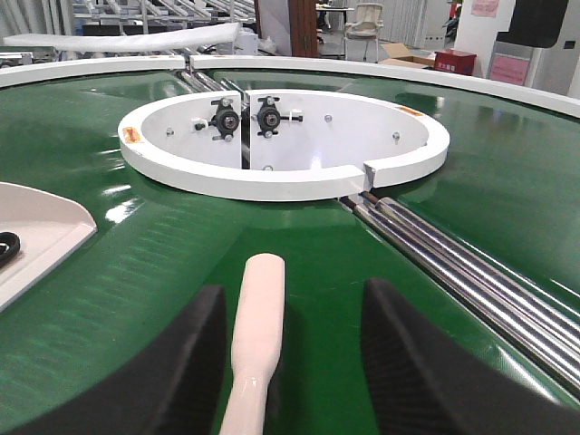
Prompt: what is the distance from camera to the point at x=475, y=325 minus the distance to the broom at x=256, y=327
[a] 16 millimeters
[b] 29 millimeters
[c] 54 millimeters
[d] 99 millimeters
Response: d

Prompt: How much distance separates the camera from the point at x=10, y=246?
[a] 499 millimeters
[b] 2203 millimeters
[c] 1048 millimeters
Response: a

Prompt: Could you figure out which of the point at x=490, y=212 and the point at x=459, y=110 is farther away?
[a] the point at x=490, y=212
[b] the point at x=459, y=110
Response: b

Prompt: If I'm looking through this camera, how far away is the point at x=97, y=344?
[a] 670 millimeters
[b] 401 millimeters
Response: b

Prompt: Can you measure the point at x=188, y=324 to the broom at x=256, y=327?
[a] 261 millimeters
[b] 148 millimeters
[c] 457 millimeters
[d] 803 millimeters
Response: a

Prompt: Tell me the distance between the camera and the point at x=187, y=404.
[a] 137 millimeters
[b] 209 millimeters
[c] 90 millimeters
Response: c

